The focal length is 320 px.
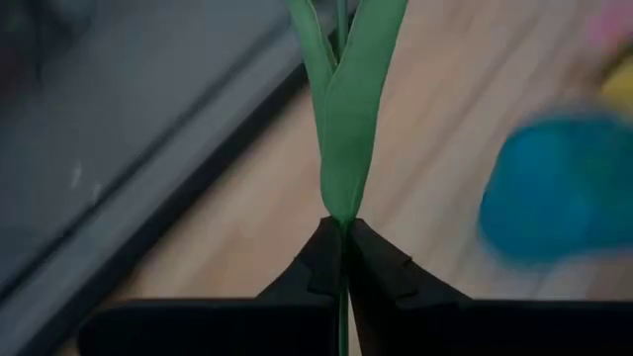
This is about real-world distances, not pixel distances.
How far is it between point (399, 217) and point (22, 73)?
489 millimetres

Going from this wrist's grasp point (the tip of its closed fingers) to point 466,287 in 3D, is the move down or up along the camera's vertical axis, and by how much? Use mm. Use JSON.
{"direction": "down", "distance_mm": 46}

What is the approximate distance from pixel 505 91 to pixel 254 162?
0.211m

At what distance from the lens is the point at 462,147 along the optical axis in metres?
0.238

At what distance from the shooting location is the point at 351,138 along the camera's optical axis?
10.2 cm

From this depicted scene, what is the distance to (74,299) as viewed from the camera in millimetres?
228

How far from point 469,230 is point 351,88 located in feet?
0.507

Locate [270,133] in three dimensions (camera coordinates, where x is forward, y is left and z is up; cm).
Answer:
(28.0, 4.2, 4.2)

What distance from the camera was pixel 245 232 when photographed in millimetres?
241

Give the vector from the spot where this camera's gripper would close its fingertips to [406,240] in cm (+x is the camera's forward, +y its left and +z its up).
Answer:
(10.6, -4.9, -2.1)

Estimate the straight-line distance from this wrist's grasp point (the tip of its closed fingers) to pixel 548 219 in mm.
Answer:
98

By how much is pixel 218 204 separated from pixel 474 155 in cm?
20.0

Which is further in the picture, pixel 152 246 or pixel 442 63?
pixel 442 63

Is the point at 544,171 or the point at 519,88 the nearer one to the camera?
the point at 544,171

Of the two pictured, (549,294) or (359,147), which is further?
(549,294)

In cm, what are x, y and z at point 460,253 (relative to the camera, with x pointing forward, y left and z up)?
(20.5, -9.1, -4.7)

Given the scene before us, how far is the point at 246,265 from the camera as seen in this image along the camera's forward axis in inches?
9.03

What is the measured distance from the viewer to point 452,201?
0.727 ft

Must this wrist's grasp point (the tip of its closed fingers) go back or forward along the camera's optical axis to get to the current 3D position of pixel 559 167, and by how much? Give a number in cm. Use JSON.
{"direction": "forward", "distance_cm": 2.4}

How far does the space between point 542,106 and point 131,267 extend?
335 mm

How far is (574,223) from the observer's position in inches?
5.30

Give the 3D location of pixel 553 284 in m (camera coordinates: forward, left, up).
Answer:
(0.187, -0.139, -0.061)

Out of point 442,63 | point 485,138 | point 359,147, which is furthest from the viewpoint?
point 442,63

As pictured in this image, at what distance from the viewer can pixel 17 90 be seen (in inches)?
15.27

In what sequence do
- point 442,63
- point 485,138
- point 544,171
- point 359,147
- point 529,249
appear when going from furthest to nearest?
point 442,63 > point 485,138 > point 529,249 > point 544,171 > point 359,147

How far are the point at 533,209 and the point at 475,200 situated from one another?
0.074 meters

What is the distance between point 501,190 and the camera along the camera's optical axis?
0.529 feet
